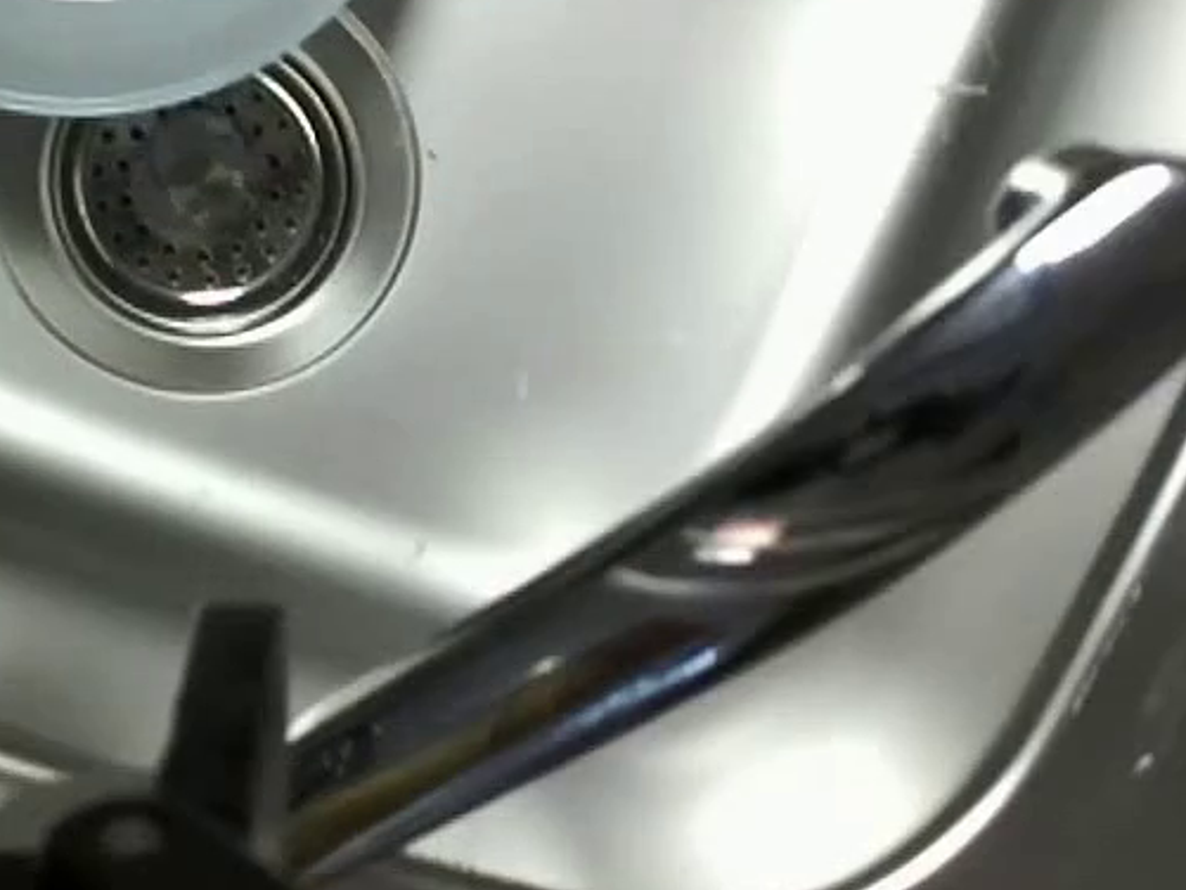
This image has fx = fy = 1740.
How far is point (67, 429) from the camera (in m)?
0.49
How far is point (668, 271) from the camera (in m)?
0.50
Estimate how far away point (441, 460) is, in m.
0.51
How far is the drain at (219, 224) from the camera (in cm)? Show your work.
Real size ≈ 11.5 cm
Edges: (18, 282), (414, 169)
Size in the image = √((414 - 18)² + (282 - 169)²) = 412 px
Depth = focal length · real size / size in the image = 1740 · 11.5 / 412 = 48.6 cm
